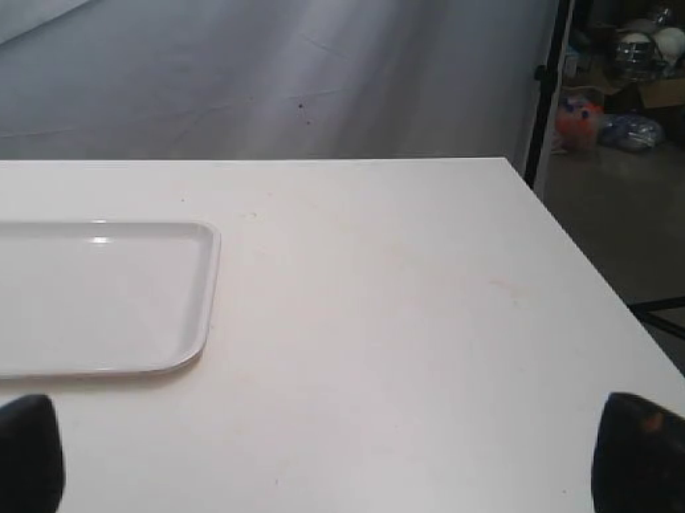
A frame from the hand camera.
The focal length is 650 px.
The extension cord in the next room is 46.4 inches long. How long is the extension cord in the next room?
The extension cord in the next room is 46.4 inches long.
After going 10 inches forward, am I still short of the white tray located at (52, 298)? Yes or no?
Yes.
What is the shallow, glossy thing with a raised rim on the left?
A white tray
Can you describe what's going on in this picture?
A mostly empty white table fills the view, with a white tray at its left side and two dark gripper tips at the lower corners. Behind the table hangs a grey sheet-like backdrop, and a dim area with assorted clutter on the floor can be seen at the upper right.
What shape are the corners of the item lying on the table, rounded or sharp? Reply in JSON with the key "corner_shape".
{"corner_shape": "rounded"}
